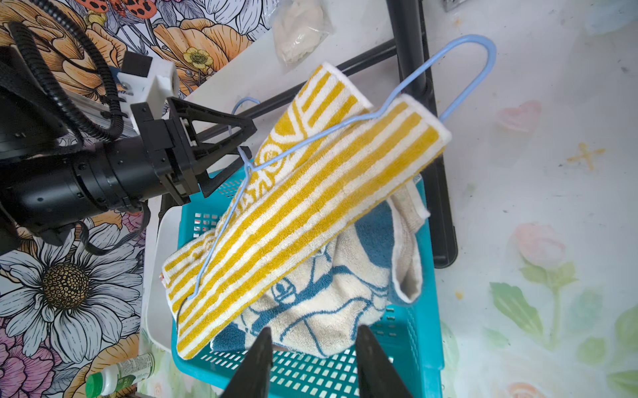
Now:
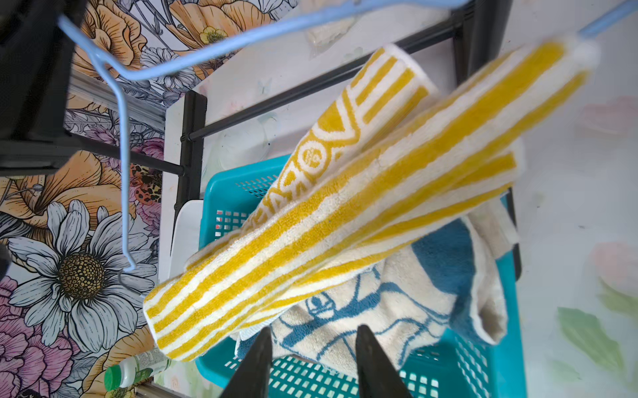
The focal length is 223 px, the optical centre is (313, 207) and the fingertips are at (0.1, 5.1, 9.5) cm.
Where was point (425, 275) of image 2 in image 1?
[365, 253]
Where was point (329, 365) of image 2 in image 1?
[290, 345]
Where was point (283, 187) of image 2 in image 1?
[248, 186]
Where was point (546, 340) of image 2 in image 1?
[482, 312]
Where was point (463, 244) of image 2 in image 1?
[388, 222]
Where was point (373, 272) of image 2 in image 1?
[325, 255]
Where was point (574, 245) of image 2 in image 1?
[500, 227]
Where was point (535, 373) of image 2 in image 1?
[471, 342]
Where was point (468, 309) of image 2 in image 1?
[390, 276]
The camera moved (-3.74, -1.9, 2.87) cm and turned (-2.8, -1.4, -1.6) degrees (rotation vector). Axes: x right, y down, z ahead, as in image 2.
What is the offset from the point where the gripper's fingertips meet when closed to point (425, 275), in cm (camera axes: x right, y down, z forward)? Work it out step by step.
Match in image 1: (365, 253)
Lens distortion: small
Without the rotation = (365, 253) rotated by (2.8, 1.4, 1.6) degrees = (369, 243)
Disparity in x = 369 - 425 = -56 px
Pixels from centre = 369 - 313 = 56 px
Depth = (focal length × move right - pixels from centre × move ahead) / disparity = (223 × (-3.74) - 56 × 2.87) / (-56) = (-834.02 - 160.72) / (-56) = -994.74 / (-56) = 17.8 cm
Right of the camera ≈ 9.0 cm
Down from the camera ≈ 5.0 cm
Offset = (right, down, depth) - fingertips = (9.0, 5.0, 17.8) - (0.1, 5.1, 9.5) = (8.9, -0.1, 8.3) cm
Would the fingertips close on that exact spot? no
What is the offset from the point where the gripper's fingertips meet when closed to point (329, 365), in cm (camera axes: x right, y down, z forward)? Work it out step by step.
Match in image 1: (290, 345)
Lens distortion: small
Without the rotation = (290, 345) rotated by (2.8, 1.4, 1.6) degrees = (292, 329)
Disparity in x = 292 - 329 = -37 px
Pixels from centre = 292 - 313 = -21 px
Depth = (focal length × move right - pixels from centre × move ahead) / disparity = (223 × (-3.74) - (-21) × 2.87) / (-37) = (-834.02 - (-60.27)) / (-37) = -773.75 / (-37) = 20.9 cm
Right of the camera ≈ 1.5 cm
Down from the camera ≈ 13.8 cm
Offset = (right, down, depth) - fingertips = (1.5, 13.8, 20.9) - (0.1, 5.1, 9.5) = (1.4, 8.7, 11.4) cm
Would the fingertips close on that exact spot? no
